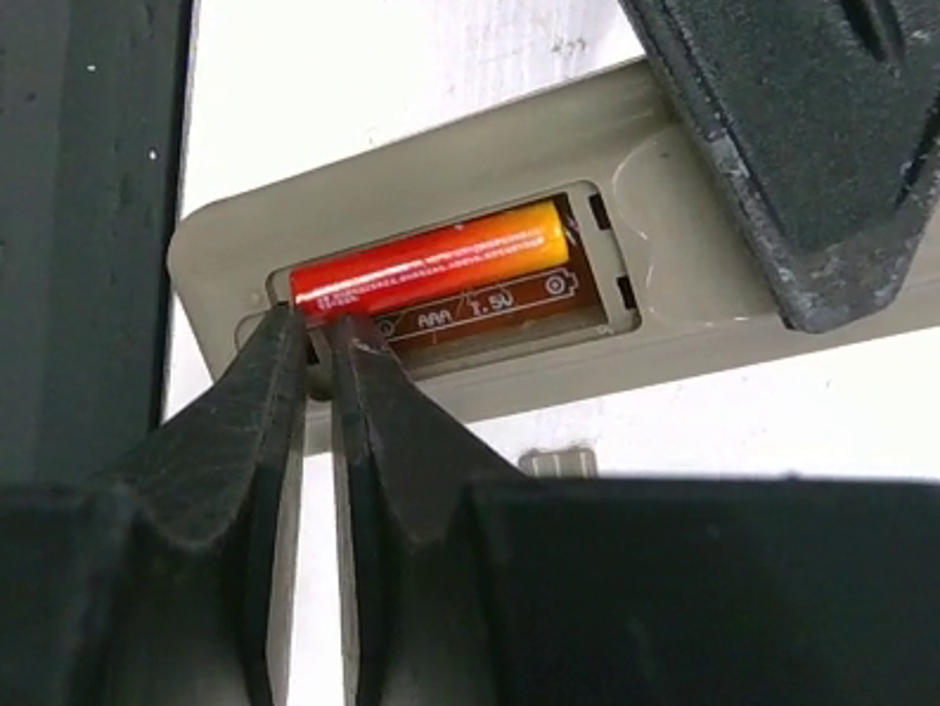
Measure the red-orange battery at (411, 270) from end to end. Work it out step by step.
Physical span: about 4.3 cm
Opposite edges: (294, 301), (564, 230)
Span in the image = sqrt((564 - 294)^2 + (301 - 230)^2) = 279 px
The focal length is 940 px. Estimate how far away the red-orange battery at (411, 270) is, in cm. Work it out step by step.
Depth = focal length * physical span / span in the image = 940 * 4.3 / 279 = 14.5 cm
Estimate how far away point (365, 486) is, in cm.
8.5
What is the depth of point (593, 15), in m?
0.284
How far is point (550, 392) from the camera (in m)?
0.142
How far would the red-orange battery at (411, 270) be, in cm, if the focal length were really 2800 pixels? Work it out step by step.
Depth = focal length * physical span / span in the image = 2800 * 4.3 / 279 = 43.2 cm
